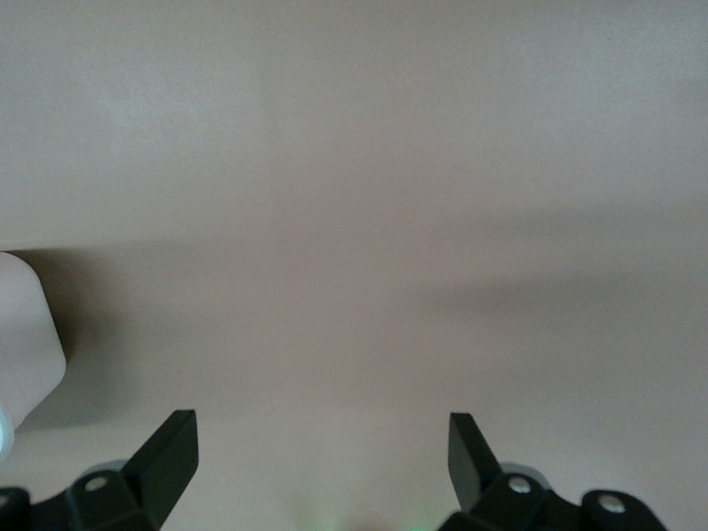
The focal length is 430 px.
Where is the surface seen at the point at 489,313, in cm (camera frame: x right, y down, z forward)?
(17.0, 6.0, 54.9)

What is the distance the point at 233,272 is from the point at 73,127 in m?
0.245

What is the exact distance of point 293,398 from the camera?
0.588 meters

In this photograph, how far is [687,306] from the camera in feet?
1.784

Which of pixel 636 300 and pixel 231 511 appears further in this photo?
pixel 231 511

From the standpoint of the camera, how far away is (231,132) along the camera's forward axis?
489 mm

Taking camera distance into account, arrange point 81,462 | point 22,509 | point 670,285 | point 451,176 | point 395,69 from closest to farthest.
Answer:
point 22,509 < point 395,69 < point 451,176 < point 670,285 < point 81,462

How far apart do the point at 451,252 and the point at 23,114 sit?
0.523m

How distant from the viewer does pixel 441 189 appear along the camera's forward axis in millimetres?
505

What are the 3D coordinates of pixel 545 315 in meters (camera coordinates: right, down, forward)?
(0.243, 0.063, 0.549)

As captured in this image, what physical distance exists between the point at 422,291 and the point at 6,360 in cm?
47.2

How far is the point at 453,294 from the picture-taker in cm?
54.2

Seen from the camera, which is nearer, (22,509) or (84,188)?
(22,509)

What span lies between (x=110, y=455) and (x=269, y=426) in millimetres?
243

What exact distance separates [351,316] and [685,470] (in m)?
0.537

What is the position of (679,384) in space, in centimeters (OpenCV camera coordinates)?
(43.8, 15.9, 57.5)

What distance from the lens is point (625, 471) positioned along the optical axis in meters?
0.615

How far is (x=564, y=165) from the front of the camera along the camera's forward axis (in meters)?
0.496

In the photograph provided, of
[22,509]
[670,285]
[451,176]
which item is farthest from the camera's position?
[670,285]

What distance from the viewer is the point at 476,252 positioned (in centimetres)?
52.6

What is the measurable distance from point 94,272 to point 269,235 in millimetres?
231

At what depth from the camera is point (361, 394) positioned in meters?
0.585

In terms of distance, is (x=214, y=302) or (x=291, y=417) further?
(x=291, y=417)
